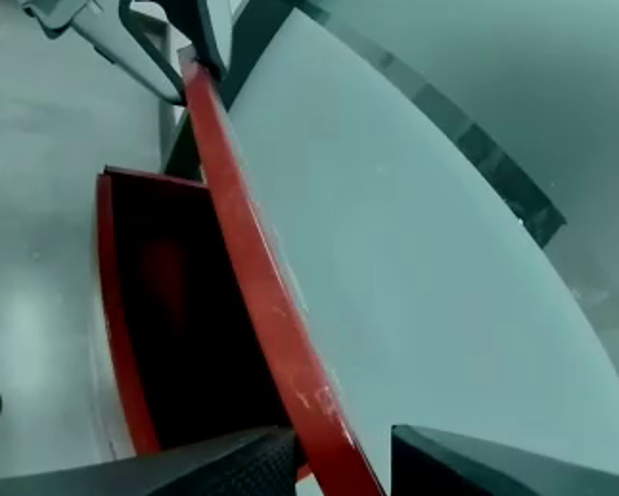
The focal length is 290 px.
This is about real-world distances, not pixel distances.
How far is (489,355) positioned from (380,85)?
0.462 meters

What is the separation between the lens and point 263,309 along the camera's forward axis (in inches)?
4.27

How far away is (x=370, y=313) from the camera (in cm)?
42.3

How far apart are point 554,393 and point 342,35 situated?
0.758 meters

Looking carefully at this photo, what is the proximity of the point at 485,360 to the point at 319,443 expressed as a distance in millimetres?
295

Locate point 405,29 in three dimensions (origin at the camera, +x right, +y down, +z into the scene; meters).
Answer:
(0.162, -0.407, 0.457)

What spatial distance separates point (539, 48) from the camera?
0.282m

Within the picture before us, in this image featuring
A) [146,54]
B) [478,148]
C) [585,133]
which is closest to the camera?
[146,54]

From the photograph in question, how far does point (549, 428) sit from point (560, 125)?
0.357m

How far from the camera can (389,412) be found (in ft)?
1.194

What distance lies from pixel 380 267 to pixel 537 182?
24.2 cm

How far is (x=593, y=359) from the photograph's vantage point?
0.663 ft

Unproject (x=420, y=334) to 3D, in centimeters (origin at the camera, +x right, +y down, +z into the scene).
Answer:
(14.9, 11.5, 35.8)

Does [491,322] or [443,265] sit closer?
[491,322]

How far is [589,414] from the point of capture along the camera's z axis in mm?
189

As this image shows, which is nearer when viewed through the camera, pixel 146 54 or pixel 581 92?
pixel 146 54

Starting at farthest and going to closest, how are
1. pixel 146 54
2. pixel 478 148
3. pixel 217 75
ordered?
pixel 478 148
pixel 217 75
pixel 146 54

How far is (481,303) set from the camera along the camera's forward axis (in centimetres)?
30.6

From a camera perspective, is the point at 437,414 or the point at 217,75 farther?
the point at 437,414

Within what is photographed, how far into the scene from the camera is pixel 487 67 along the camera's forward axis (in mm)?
338

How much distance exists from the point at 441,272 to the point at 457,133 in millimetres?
198

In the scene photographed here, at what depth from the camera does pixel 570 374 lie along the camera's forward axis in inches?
8.51

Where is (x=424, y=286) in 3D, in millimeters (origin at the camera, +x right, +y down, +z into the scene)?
(155, 50, 367)
